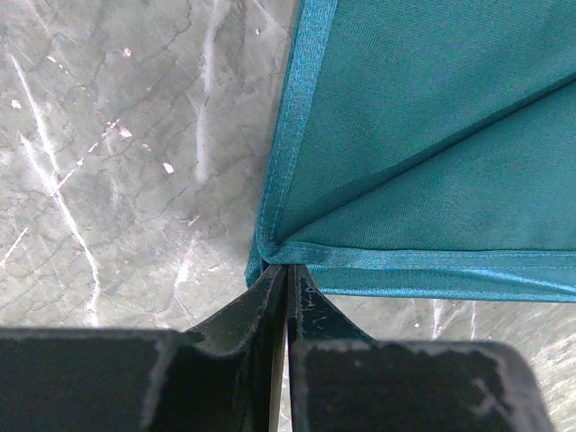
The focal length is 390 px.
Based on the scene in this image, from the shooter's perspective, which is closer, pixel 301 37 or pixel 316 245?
pixel 301 37

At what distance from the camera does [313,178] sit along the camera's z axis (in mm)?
132

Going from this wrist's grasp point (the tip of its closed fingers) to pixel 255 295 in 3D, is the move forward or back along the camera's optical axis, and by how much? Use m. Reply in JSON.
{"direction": "back", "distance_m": 0.047}

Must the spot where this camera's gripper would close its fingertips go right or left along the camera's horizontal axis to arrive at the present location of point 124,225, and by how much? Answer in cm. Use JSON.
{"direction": "left", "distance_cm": 5.5}

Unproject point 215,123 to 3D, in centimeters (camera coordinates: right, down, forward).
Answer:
(-2.2, -2.8, 11.8)

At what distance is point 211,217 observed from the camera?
136mm

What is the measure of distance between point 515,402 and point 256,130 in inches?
4.10

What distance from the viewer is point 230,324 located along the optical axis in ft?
0.28

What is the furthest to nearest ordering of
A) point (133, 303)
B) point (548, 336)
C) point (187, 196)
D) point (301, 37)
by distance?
point (548, 336)
point (133, 303)
point (187, 196)
point (301, 37)

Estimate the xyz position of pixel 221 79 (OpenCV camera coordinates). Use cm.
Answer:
(-1.9, -3.9, 11.1)

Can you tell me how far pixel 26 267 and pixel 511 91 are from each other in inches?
6.90

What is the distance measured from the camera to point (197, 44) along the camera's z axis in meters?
0.11

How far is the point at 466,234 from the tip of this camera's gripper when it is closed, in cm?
7.1

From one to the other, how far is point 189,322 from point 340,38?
0.12 metres

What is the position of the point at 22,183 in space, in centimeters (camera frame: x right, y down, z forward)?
(-8.0, -1.0, 11.9)

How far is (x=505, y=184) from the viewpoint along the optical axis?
0.14 meters

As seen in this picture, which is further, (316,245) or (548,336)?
(548,336)

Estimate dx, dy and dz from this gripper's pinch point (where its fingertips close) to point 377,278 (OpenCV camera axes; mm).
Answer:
(36, 7, 7)

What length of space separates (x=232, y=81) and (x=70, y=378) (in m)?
0.10

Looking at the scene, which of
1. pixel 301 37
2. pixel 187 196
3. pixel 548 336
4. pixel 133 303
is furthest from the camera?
pixel 548 336

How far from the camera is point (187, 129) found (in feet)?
0.39

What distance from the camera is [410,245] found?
0.488 feet

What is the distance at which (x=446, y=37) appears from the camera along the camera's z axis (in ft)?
0.37

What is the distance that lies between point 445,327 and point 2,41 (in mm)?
203

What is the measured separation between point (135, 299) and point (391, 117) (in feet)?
0.38

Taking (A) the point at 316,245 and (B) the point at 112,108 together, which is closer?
(B) the point at 112,108

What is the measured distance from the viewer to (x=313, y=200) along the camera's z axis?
0.446 feet
